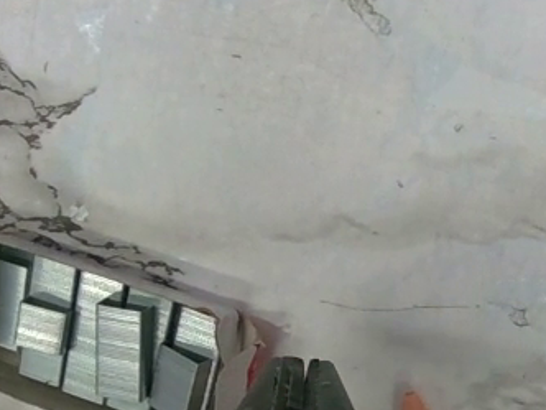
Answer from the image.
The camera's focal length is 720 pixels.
1. Less than 10 centimeters between the lens and the staple strips at (107,344)?
No.
2. What's the camera depth reading for the spot at pixel (316,288)? Round it.
Maybe 17 centimeters.
3. How much is the distance from the staple strips at (107,344) to the spot at pixel (263,331)? Round it.
The distance is about 4 centimeters.
4. i need the depth for the spot at pixel (33,96)
Round it.
That's 19 centimeters.
5. What's the range from the camera to the spot at pixel (387,17)? Round it.
I'd say 16 centimeters.
6. Please tell me the depth of the spot at pixel (344,216) as seen from the camera. Round it.
Approximately 17 centimeters.
7. What's the distance to the spot at pixel (263,331) from the camera position? Round it.
Around 18 centimeters.
8. If I'm looking through this camera, how far away is the spot at pixel (517,308)? Round it.
16 centimeters or so.
